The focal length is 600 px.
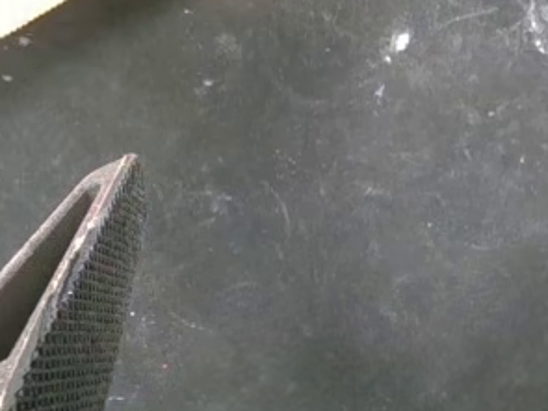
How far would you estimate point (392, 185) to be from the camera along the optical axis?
0.283 meters

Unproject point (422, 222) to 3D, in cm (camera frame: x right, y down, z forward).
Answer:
(7.2, 0.8, 28.4)

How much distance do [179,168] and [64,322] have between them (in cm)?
18.3

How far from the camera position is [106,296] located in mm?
106

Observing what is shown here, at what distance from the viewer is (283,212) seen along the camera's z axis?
0.275m

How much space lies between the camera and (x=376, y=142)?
283mm

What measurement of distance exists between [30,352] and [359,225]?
0.692 ft

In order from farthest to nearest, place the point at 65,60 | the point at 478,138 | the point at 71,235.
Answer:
1. the point at 478,138
2. the point at 65,60
3. the point at 71,235

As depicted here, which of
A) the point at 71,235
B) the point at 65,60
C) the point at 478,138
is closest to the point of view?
the point at 71,235

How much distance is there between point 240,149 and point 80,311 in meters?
0.184

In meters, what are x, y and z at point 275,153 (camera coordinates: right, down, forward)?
(0.002, -0.024, 0.276)

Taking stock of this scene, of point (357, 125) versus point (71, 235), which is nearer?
point (71, 235)

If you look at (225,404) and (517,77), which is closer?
(225,404)

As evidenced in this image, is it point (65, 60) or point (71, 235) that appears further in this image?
point (65, 60)

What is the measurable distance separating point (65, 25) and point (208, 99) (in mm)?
69

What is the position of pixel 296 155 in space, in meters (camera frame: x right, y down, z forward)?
(0.011, -0.023, 0.277)

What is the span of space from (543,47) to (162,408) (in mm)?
254

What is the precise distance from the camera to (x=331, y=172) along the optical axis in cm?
27.9

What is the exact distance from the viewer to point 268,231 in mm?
274

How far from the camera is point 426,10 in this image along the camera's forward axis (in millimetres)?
290

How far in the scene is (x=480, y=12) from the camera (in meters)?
0.295

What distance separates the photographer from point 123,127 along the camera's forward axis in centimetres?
26.7
